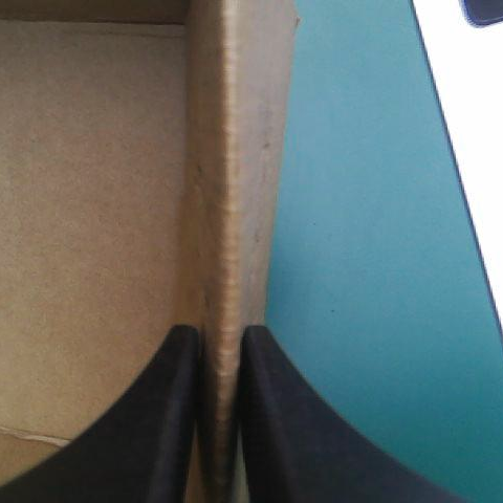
On which side, left or right, of the fingers is the teal-green cover seen at (380, 311)?
(A) right
(B) left
(A)
What's the remaining forward stroke to the teal-green cover seen at (380, 311)?
(A) 0.127 m
(B) 0.213 m
(C) 0.076 m
(D) 0.046 m
(A)
Which way is the box seen at (81, 151) from the gripper, left or right?
(A) left
(B) right
(A)
After a 0.2 m push forward along its pointing axis, is the end effector still shy of the box seen at (81, 151)?
(A) Yes
(B) No
(B)
up or down, tool frame, gripper line to the box seen at (81, 151), how far
(A) 0.033 m down
(B) 0.033 m up
(B)
